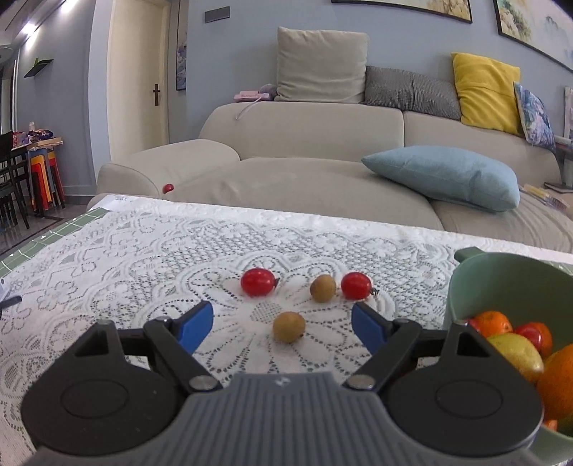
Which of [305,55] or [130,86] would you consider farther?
[130,86]

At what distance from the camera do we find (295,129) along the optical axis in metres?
1.142

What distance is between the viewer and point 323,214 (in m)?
0.509

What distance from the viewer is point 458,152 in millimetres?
594

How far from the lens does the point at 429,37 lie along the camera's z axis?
0.927m

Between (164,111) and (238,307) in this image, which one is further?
(164,111)

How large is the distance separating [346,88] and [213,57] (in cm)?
81.9

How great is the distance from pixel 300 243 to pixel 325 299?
14.0 cm

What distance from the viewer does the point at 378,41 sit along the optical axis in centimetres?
102.5

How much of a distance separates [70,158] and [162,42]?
1620mm

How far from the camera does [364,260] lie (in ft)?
1.116

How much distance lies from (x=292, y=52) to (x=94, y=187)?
1.891m

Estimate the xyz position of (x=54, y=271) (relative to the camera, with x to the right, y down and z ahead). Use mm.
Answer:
(-342, 45, 291)

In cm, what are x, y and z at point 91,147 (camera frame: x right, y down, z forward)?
(-158.2, -77.5, 170.4)

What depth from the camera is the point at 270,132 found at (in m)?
1.170

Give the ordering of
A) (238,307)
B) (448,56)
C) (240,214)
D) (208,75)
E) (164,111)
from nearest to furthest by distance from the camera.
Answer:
(238,307) < (240,214) < (448,56) < (208,75) < (164,111)

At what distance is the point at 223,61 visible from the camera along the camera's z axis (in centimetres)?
127.2

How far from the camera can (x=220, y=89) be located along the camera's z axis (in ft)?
4.410

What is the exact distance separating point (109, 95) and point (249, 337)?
2548mm

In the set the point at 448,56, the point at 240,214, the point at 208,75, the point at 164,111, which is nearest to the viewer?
the point at 240,214

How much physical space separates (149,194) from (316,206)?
0.493m

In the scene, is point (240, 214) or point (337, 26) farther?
point (337, 26)

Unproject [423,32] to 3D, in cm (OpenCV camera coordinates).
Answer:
(72.7, -108.1, 92.6)
